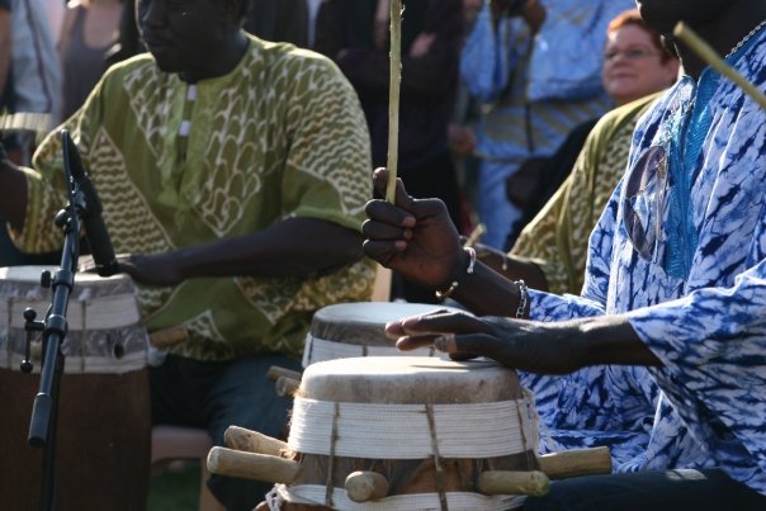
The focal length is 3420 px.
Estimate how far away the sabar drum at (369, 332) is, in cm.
807.0
